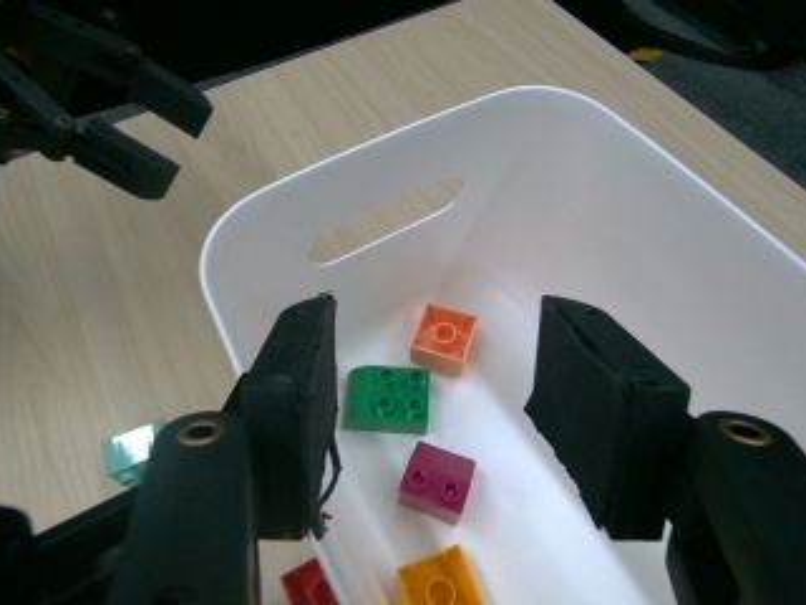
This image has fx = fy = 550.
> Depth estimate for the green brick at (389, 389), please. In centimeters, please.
The depth is 29.5 cm.
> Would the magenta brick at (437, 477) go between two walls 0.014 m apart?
No
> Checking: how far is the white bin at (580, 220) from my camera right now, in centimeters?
Depth: 26.7 cm.
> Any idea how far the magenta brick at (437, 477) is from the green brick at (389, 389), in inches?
That's roughly 2.1 in.
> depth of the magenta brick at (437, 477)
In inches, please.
About 10.3 in from the camera.
